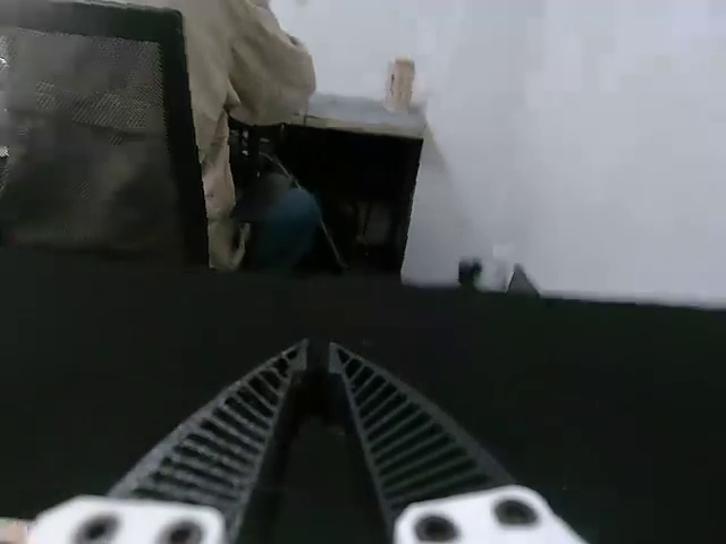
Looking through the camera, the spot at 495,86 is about 168.5 cm away.
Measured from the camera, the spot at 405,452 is 9.0 cm away.
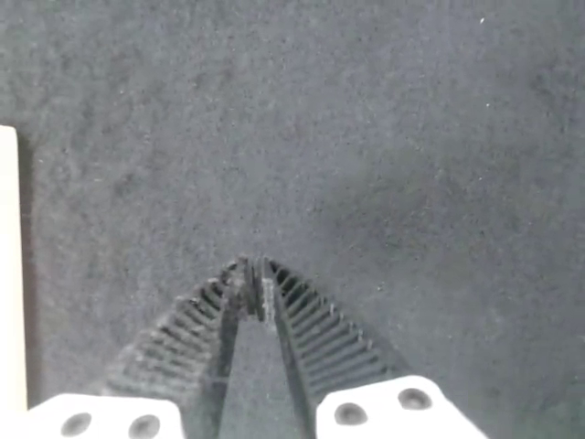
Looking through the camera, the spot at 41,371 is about 16.9 cm away.
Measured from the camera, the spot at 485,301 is 17.5 cm away.
